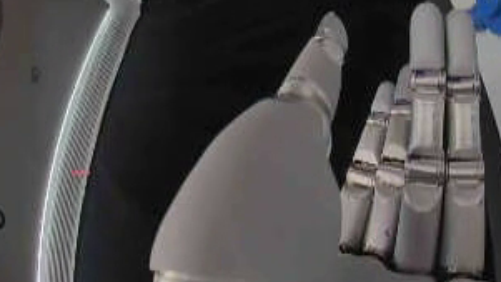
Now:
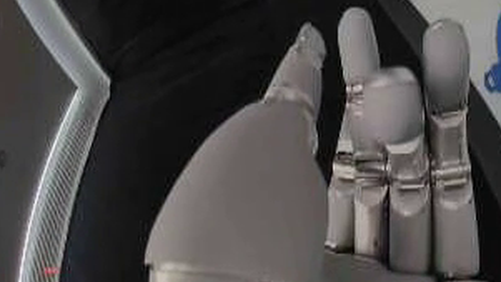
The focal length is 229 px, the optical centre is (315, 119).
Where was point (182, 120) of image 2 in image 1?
[210, 36]
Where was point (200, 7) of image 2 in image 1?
out of view
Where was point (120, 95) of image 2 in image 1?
[151, 12]
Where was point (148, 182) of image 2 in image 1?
[175, 92]
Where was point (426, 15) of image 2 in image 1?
out of view
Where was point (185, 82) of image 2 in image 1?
[215, 0]
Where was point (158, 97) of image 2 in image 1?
[189, 13]
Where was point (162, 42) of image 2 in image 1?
out of view
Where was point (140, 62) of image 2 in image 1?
out of view
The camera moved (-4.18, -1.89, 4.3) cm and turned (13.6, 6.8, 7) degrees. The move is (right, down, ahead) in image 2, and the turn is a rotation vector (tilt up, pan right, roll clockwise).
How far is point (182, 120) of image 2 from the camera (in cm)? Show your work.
In image 1: (210, 36)
Lens distortion: too large to triangulate
Depth ≈ 103.0 cm
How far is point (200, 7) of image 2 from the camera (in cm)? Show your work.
In image 1: out of view, so can't triangulate
Depth ≈ 133.6 cm
